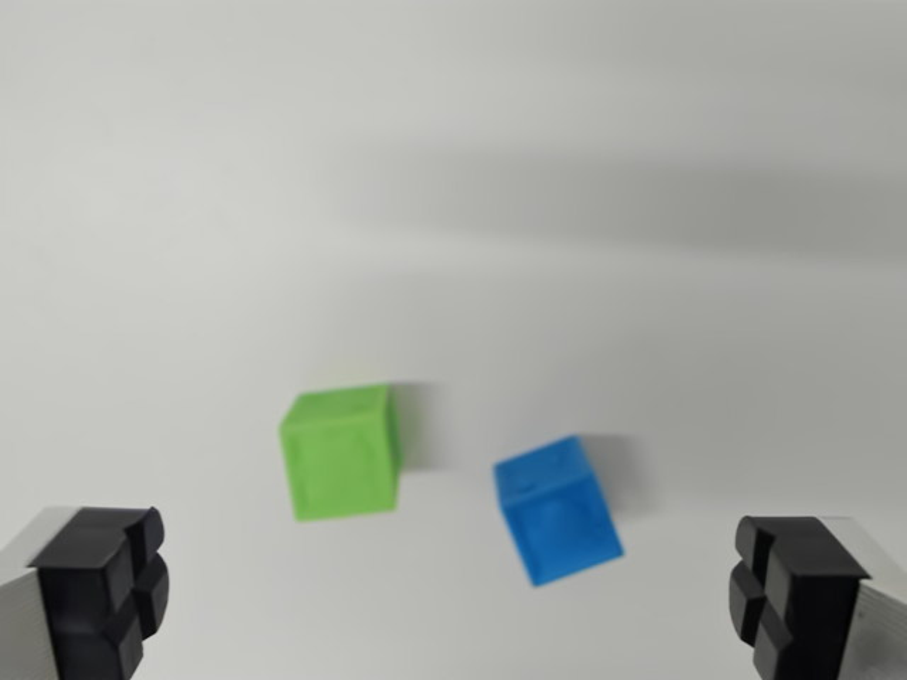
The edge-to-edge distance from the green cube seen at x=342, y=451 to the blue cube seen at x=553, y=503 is 5.5 centimetres.
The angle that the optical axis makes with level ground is 76 degrees.
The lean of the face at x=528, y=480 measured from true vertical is 2 degrees.
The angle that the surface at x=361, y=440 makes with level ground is 2 degrees.
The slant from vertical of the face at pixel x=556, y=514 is 86 degrees.
